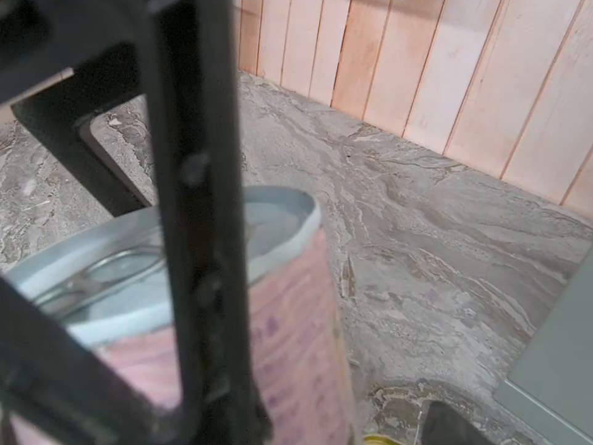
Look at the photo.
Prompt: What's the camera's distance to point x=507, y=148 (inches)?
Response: 23.4

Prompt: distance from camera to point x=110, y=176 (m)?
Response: 0.122

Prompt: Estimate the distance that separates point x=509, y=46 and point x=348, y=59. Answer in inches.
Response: 8.9

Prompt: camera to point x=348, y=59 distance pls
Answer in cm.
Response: 68.7

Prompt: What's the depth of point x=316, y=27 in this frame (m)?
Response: 0.702

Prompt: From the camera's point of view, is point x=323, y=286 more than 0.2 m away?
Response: No

